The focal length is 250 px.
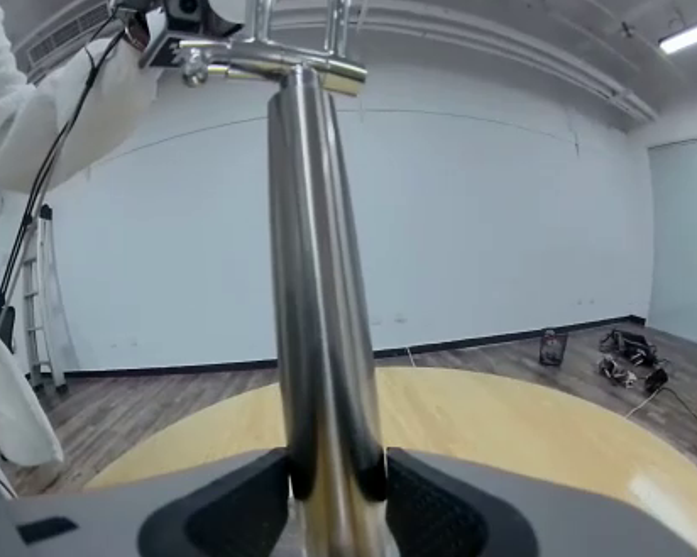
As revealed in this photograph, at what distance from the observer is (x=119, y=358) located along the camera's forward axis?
1.955 meters

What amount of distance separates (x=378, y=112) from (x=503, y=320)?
87.70 inches

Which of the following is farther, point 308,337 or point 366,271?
point 366,271

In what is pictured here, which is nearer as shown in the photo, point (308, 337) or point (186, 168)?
point (308, 337)

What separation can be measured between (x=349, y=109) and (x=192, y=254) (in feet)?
5.988

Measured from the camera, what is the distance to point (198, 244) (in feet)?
6.572

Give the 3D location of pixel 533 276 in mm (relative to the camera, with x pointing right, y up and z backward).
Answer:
(1868, 77, -2304)

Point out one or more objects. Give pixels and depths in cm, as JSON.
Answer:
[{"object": "lamp stem", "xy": [317, 322], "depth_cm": 8.0}]

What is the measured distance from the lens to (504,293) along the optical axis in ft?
7.499

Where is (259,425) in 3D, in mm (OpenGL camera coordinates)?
(-103, -169, -252)

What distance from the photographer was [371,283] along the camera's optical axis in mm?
2161

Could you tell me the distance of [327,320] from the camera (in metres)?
0.080

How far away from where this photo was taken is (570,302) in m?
2.374

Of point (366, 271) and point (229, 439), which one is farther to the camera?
point (366, 271)

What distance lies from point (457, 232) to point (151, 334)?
2979mm

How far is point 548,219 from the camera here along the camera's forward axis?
7.491 feet

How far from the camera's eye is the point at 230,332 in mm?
2071

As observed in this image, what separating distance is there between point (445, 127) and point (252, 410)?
2.611m
